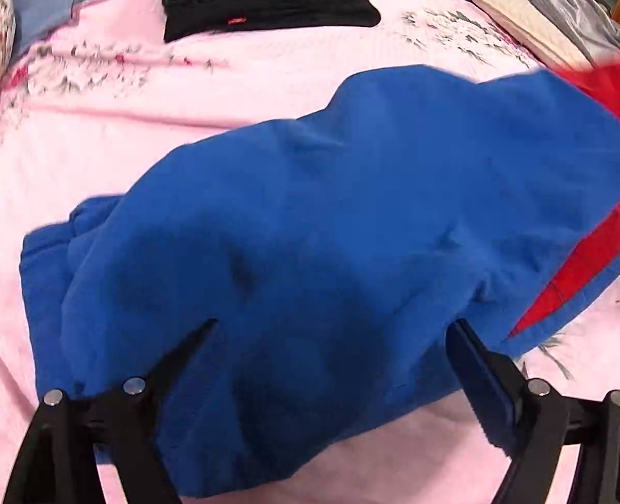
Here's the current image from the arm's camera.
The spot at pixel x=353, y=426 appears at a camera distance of 108 millimeters.
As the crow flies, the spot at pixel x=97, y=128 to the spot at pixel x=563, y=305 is 359 millimeters.
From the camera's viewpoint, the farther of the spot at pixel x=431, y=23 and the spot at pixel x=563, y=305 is the spot at pixel x=431, y=23.
